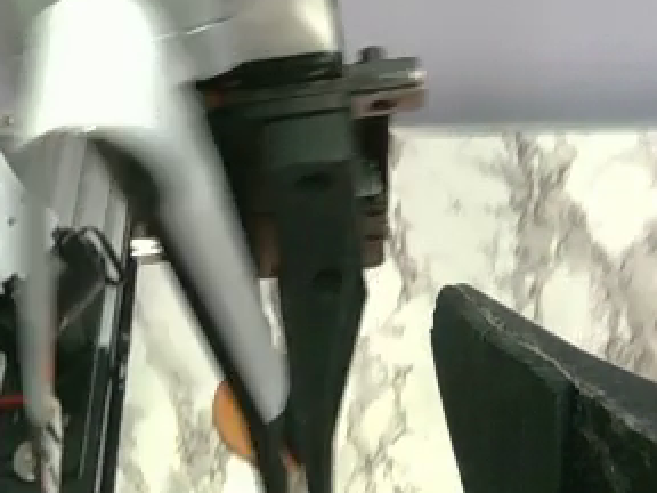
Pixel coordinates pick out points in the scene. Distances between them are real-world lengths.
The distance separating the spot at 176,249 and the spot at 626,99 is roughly 0.779 m.
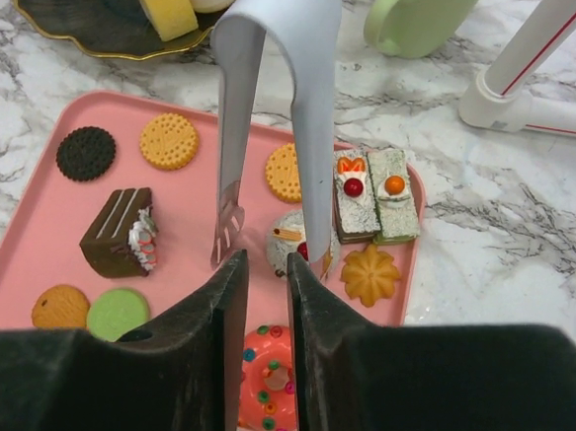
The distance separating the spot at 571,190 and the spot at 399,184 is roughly 0.162 m.
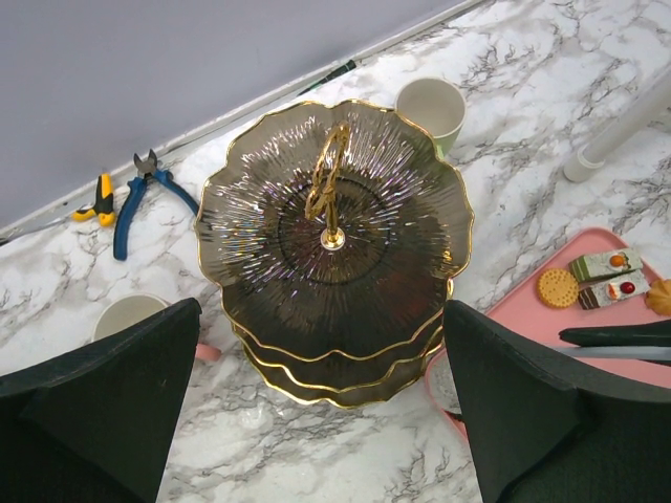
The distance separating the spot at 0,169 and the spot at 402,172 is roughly 0.484 m.
